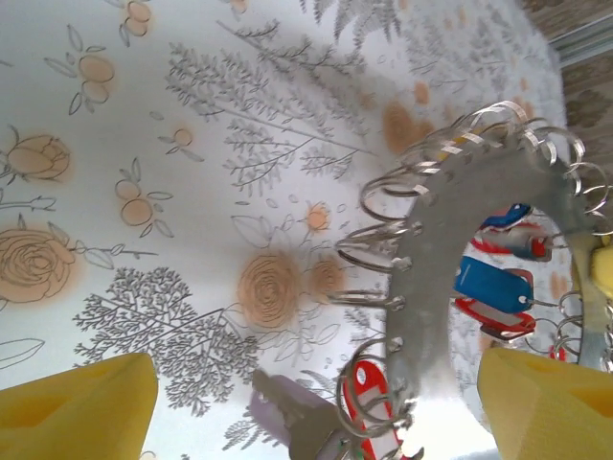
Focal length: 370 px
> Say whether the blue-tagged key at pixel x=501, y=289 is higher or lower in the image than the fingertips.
higher
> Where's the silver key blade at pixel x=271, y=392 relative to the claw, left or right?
left
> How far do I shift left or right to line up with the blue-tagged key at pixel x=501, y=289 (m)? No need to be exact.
right: 0.08 metres
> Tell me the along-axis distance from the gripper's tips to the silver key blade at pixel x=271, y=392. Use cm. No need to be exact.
around 7 centimetres
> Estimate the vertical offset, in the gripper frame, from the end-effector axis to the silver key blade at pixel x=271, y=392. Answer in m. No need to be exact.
down: 0.09 metres
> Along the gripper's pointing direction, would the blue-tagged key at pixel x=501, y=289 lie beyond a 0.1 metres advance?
no
